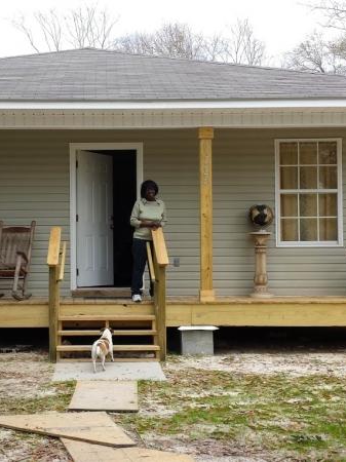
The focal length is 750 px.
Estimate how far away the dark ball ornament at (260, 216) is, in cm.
921.9
